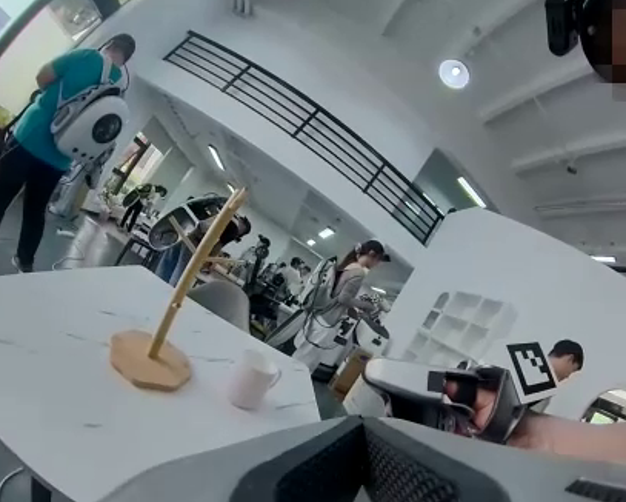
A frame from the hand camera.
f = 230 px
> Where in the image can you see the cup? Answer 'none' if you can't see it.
[251, 379]
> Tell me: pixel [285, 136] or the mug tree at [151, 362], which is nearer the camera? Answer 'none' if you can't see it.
The mug tree at [151, 362].
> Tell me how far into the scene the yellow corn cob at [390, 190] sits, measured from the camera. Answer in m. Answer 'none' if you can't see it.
none
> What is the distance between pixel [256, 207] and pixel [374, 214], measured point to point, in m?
3.07 metres.
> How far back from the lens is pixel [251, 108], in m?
3.79 metres.
